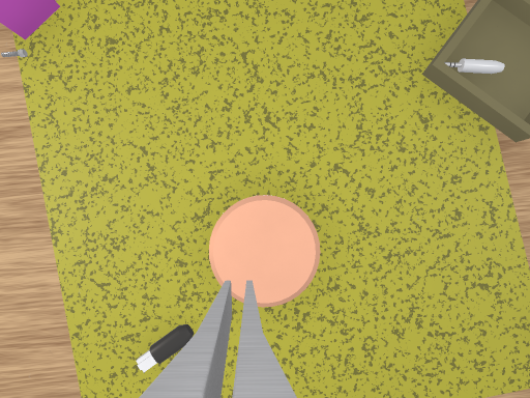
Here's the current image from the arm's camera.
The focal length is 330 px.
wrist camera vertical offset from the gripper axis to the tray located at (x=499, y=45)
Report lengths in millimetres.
124 millimeters up relative to the gripper axis.

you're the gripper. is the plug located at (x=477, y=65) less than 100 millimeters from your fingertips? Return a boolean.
False

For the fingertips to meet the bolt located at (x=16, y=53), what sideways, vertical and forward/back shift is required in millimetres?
Move 206 millimeters to the left, 118 millimeters up and 199 millimeters forward.

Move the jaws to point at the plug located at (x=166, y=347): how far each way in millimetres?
Needs 70 millimeters to the left and 116 millimeters down to point at the plug located at (x=166, y=347).

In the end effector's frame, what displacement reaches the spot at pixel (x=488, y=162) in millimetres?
Approximately 201 millimeters to the right, 28 millimeters up and 167 millimeters forward.

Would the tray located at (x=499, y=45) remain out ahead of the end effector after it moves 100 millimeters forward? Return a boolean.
True

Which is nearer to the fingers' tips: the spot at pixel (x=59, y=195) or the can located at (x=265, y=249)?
Closer one's the can located at (x=265, y=249).

